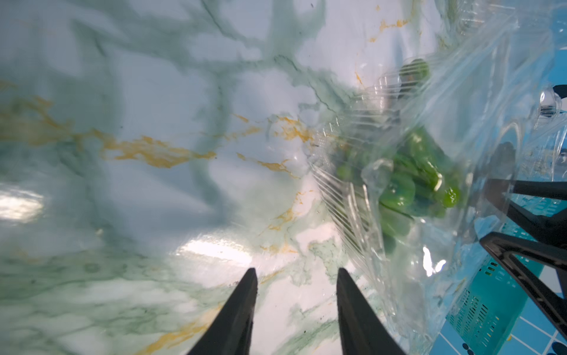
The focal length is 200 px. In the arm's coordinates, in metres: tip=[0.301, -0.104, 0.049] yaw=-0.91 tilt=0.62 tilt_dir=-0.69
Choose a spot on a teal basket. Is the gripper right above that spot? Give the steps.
Teal basket: at (483, 316)
Spot straight below the gripper: (258, 235)
Gap right in the image ≈ 0.355 m
Gap up in the image ≈ -0.257 m
Image right, in the arm's axes = (cos(yaw), sin(yaw)) = (cos(-0.91), sin(-0.91)) = (0.614, -0.790)
Image up, in the arm's axes = (-sin(yaw), cos(yaw)) = (0.790, 0.614)
Move = gap right × image right + gap up × image up = 0.355 × (0.614, -0.790) + (-0.257) × (0.790, 0.614) = (0.015, -0.438) m
New position = tip + move = (0.301, -0.104) + (0.015, -0.438) = (0.316, -0.542) m
Length of the move = √(0.015² + (-0.438)²) = 0.438 m
Lined up (within 0.02 m)? 0.438 ≥ 0.02, so no
